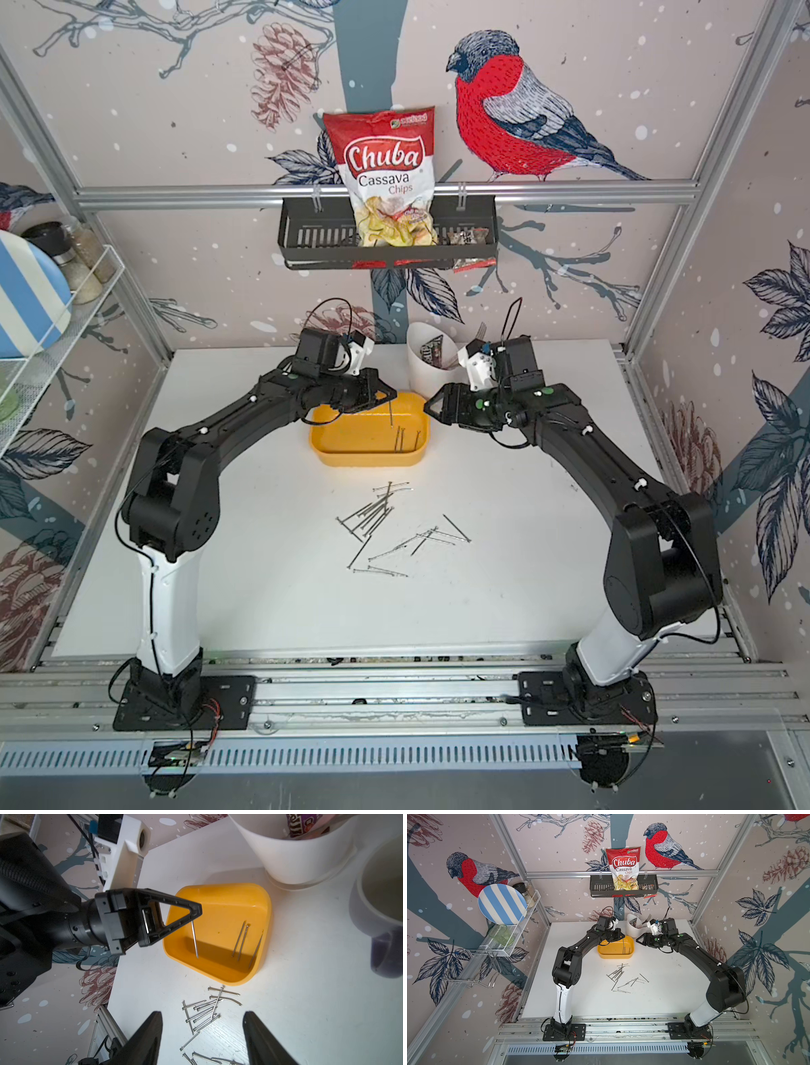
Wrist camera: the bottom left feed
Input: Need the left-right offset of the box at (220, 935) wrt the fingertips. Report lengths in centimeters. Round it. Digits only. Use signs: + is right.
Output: +4
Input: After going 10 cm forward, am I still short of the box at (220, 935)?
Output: yep
